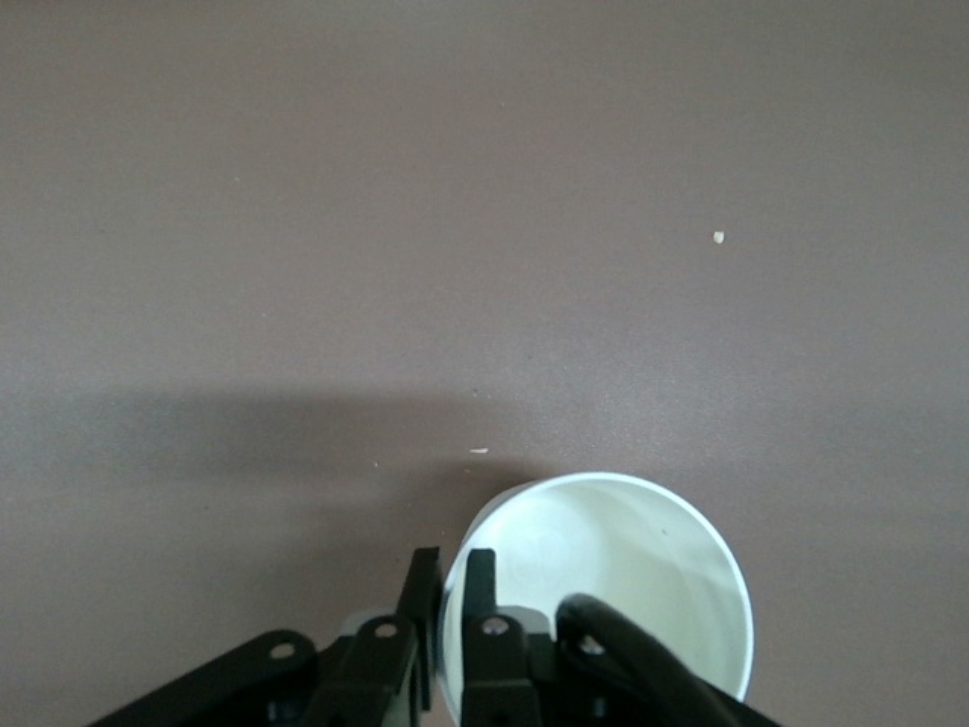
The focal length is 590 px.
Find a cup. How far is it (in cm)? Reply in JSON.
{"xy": [607, 536], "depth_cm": 19.3}
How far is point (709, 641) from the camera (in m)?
0.160
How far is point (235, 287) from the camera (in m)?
0.222
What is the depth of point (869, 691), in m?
0.212
